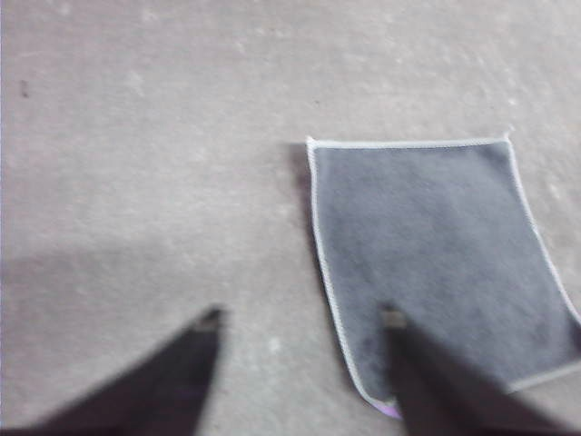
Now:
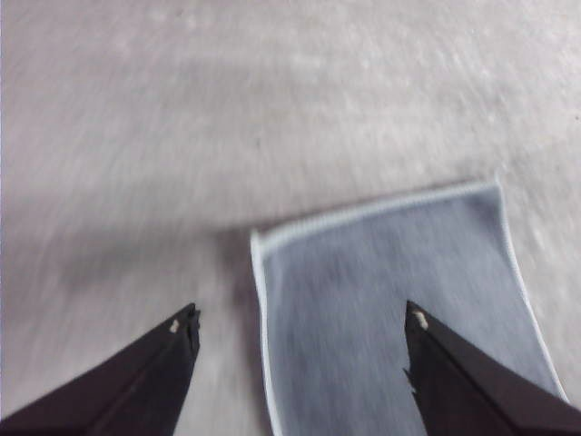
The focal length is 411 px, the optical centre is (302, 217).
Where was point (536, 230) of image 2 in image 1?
[553, 185]
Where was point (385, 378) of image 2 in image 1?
[399, 247]
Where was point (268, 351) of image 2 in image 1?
[317, 212]
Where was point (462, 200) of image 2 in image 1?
[475, 150]
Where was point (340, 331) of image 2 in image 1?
[368, 213]
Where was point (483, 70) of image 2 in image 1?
[506, 69]
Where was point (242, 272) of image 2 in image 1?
[304, 168]
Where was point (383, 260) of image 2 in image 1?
[404, 179]
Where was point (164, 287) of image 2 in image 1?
[259, 167]
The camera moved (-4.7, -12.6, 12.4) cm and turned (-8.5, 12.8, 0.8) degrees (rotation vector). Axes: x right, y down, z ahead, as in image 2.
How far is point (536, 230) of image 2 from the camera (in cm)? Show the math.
Same point in image 1: (553, 185)
Lens distortion: small
With the camera's turn undone = (553, 185) rotated by (8.5, -12.8, -0.8) degrees = (443, 126)
Disparity in y = 126 - 230 = -104 px
Pixels from centre = 126 - 217 = -91 px
Depth = (focal length * move down - pixels from centre * move ahead) / disparity = (411 * (-12.6) - (-91) * 12.4) / (-104) = (-5178.6 - (-1128.4)) / (-104) = -4050.2 / (-104) = 38.9 cm
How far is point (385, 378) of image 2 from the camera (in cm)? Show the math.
Same point in image 1: (399, 247)
Lens distortion: small
With the camera's turn undone = (399, 247) rotated by (8.5, -12.8, -0.8) degrees = (305, 185)
Disparity in y = 185 - 378 = -193 px
Pixels from centre = 185 - 217 = -32 px
Depth = (focal length * move down - pixels from centre * move ahead) / disparity = (411 * (-12.6) - (-32) * 12.4) / (-193) = (-5178.6 - (-396.8)) / (-193) = -4781.8 / (-193) = 24.8 cm
